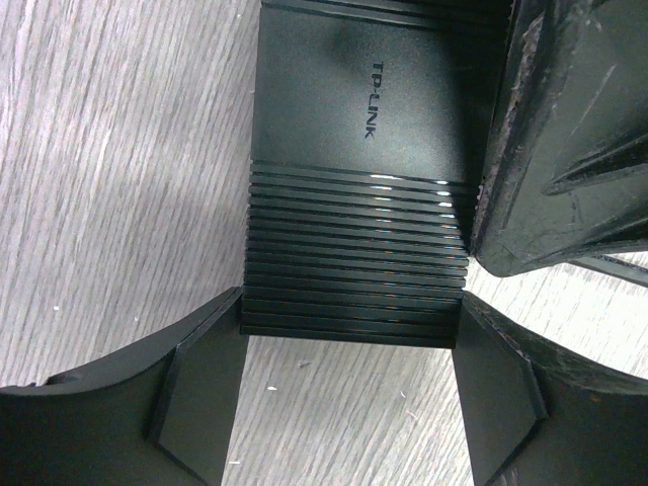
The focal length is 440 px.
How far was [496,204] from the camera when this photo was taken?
105mm

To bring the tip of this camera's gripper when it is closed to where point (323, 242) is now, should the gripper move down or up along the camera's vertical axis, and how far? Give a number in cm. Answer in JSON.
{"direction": "up", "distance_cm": 1.9}

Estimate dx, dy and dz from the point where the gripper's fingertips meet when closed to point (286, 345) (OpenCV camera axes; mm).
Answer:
(-21, 19, 11)

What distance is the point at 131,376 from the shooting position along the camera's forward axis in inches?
3.00

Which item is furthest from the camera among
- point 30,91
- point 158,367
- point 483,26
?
point 30,91

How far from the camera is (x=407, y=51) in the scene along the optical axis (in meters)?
0.112

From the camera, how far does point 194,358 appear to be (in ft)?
0.328

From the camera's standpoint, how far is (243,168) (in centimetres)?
14.5

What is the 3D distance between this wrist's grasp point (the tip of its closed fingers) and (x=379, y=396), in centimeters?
4.6

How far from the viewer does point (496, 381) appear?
0.309 feet

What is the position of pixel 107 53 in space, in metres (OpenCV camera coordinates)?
(-0.065, -0.057, 0.136)

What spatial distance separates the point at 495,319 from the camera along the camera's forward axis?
10.8 cm

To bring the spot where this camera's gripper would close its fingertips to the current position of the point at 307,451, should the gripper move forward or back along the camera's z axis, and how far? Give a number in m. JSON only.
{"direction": "forward", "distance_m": 0.021}

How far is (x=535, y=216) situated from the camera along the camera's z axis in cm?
10.3

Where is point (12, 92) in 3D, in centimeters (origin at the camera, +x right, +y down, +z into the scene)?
(-9.3, -4.5, 13.7)

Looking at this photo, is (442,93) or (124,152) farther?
(124,152)

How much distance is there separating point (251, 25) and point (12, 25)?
6.8 centimetres

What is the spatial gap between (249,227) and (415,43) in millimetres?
66

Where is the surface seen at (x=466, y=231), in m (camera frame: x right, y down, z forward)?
(0.041, -0.003, 0.124)

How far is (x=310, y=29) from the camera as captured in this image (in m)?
0.111

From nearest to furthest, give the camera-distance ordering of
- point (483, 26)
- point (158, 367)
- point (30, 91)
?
point (158, 367) → point (483, 26) → point (30, 91)

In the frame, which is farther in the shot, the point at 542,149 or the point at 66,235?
the point at 66,235

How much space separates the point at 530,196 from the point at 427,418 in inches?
4.21

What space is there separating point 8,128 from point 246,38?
0.254 ft

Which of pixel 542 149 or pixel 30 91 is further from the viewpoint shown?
pixel 30 91

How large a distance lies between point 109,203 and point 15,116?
3.6cm

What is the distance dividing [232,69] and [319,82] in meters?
0.038
